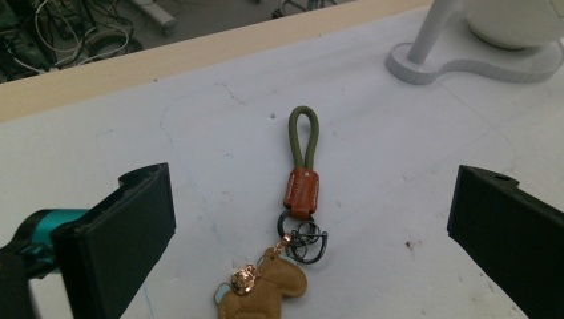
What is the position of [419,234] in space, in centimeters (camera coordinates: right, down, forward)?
(10.3, 5.7, 21.2)

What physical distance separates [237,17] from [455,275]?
1603mm

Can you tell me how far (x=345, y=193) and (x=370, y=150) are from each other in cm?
5.2

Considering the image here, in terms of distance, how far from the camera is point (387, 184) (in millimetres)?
235

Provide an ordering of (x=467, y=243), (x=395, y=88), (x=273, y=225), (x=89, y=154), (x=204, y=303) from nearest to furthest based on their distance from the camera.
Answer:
(x=467, y=243)
(x=204, y=303)
(x=273, y=225)
(x=89, y=154)
(x=395, y=88)

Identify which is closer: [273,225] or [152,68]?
[273,225]

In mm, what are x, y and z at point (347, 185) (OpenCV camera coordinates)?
(54, 22, 231)

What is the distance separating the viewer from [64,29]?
126.2 centimetres

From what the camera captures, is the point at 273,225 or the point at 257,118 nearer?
the point at 273,225

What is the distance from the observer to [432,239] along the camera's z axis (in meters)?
0.21

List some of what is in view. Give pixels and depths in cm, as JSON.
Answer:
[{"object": "keychain", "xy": [293, 233], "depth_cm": 19.9}]

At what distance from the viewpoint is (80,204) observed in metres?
0.20

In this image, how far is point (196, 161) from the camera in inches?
9.12

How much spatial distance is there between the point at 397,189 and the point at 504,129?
0.490 feet

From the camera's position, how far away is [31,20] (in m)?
1.10

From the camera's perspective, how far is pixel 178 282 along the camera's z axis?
0.589ft

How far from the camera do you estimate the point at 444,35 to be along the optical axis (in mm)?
351

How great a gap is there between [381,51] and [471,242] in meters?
0.31
